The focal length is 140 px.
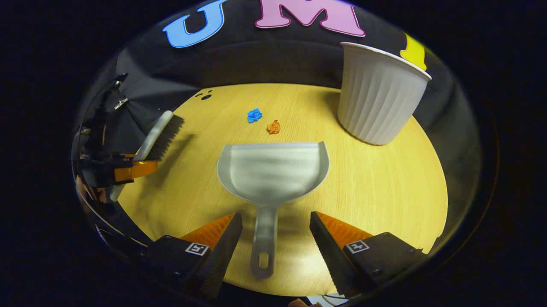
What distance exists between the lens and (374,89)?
0.162 metres

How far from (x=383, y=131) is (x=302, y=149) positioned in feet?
0.638

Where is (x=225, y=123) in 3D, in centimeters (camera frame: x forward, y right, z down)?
(37.0, -14.2, -11.3)

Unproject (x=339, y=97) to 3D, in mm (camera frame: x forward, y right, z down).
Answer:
(419, 240, -252)

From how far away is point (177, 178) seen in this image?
0.262 metres

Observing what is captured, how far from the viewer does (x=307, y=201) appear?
0.702 ft

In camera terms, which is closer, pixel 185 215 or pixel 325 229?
pixel 325 229

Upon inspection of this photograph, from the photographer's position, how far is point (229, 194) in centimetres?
23.4

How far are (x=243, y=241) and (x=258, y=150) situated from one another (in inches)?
7.89

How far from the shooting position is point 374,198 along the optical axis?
197mm

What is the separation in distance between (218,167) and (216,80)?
55.6cm

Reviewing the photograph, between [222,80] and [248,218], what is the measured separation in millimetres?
649

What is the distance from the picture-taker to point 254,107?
1.330ft

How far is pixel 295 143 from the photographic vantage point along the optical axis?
10.79 inches

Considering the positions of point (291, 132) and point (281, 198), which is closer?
point (281, 198)

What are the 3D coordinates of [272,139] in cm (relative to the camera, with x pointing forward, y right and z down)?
(31.1, -0.3, -4.5)

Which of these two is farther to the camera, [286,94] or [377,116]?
[286,94]

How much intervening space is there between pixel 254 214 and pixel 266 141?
0.592 feet

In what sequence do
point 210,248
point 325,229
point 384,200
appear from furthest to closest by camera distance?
point 384,200 > point 325,229 > point 210,248

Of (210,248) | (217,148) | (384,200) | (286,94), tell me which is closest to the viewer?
(210,248)

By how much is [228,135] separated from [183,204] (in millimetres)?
220

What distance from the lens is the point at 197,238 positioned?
0.079 meters

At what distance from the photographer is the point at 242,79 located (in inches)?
19.98
